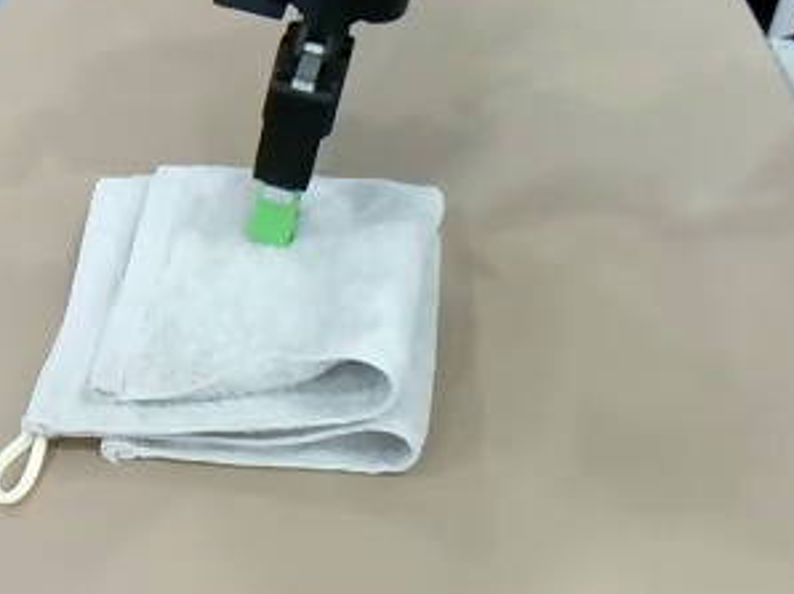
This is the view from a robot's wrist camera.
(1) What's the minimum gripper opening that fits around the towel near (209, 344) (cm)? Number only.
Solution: 18.4
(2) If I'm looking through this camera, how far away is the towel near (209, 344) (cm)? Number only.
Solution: 46.1
